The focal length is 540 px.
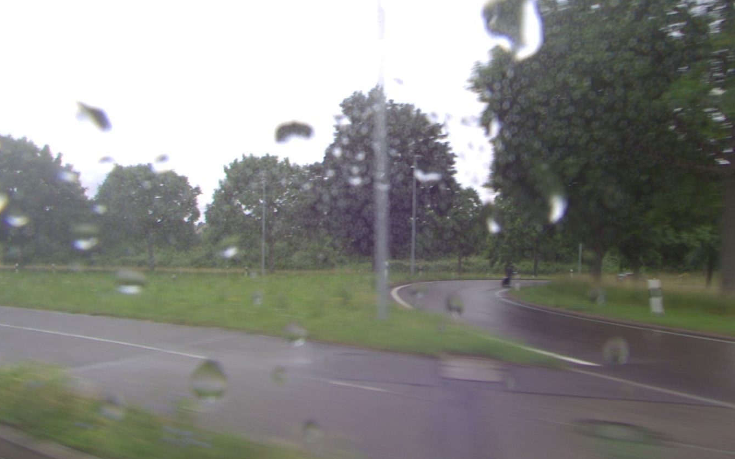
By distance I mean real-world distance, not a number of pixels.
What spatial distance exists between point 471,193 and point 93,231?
4146 cm

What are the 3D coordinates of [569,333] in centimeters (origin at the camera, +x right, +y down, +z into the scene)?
(438, 218, 1134)

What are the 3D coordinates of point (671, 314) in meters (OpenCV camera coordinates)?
(8.93, 2.38, 15.18)

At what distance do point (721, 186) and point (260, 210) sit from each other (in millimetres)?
41584

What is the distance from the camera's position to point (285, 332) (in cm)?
855

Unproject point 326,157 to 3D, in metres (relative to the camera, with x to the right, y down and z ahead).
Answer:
(-3.22, -5.44, 42.84)

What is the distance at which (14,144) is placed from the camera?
4982 centimetres

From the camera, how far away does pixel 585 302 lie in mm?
20103

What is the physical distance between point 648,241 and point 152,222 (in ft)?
161

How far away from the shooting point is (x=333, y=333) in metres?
8.42

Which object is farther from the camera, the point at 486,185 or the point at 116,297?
the point at 486,185

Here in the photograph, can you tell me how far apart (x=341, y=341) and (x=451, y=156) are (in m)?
37.2

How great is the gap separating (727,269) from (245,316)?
14971 mm

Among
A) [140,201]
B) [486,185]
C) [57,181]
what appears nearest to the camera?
[486,185]

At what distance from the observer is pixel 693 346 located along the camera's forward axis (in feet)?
32.6

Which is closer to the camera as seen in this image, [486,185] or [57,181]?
[486,185]

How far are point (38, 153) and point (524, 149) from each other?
158 feet

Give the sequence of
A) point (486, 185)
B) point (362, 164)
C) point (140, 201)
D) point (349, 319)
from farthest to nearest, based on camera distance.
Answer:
1. point (140, 201)
2. point (362, 164)
3. point (486, 185)
4. point (349, 319)

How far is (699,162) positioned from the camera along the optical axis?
16.8 meters

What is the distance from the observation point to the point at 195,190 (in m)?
55.9

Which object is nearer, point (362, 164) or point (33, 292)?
point (33, 292)

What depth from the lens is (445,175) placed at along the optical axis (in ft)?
137

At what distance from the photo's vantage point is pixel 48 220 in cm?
5039
